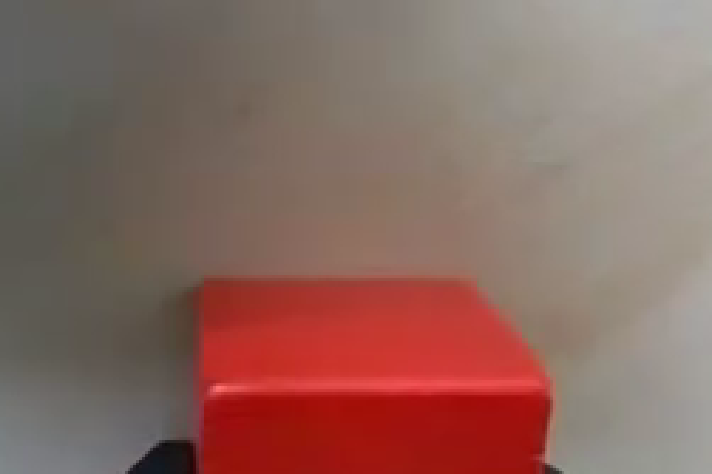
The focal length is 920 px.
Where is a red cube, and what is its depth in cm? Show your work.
Position in the image: (367, 461)
Endpoints: (197, 465), (543, 465)
Apparent span = 543 - 197 = 346 px
Real span ≈ 3.0 cm
Depth = focal length · real span / apparent span = 920 · 3.0 / 346 = 8.0 cm
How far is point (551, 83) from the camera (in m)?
0.099
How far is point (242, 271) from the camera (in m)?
0.104
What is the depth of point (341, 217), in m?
0.102
